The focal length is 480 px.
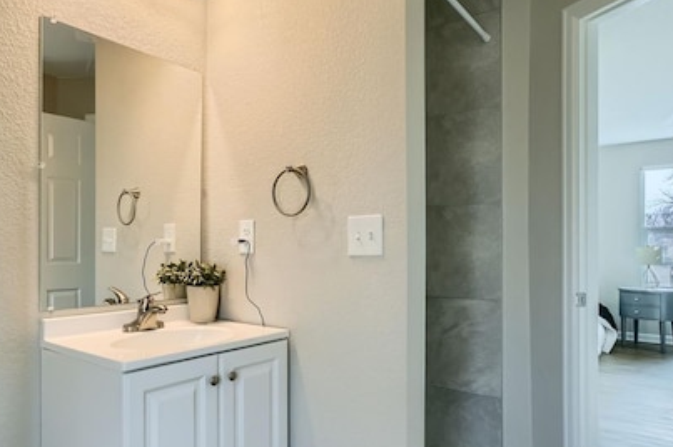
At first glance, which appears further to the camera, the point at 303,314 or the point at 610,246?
the point at 610,246

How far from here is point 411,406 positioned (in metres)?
1.46

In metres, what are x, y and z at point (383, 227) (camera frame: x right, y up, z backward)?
(0.14, -0.01, -1.50)

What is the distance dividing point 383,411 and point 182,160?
1.25 meters

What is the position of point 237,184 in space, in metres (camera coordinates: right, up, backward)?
(-0.39, 0.15, -1.89)

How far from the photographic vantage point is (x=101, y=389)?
4.17 ft

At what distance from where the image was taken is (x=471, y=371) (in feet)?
7.76

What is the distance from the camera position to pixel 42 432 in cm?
147

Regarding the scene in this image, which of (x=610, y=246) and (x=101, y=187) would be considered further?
(x=610, y=246)

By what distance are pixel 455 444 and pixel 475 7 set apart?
2189mm

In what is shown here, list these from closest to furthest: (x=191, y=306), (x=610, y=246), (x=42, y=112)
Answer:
(x=42, y=112)
(x=191, y=306)
(x=610, y=246)

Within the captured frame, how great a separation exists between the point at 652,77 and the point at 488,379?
2.93m

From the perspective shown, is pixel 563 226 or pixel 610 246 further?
pixel 610 246

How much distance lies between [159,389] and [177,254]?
74cm

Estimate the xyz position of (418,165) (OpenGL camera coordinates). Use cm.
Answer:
(26, 18, -153)

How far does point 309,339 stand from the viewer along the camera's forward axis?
1659 mm

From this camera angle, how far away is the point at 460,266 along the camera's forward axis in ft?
7.95

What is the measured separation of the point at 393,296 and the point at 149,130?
1172 millimetres

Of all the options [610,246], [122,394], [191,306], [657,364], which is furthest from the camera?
[610,246]

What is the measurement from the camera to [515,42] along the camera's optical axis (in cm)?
228

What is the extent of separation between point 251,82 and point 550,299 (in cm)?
156

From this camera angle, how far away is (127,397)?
121cm

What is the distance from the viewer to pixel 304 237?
1686 millimetres
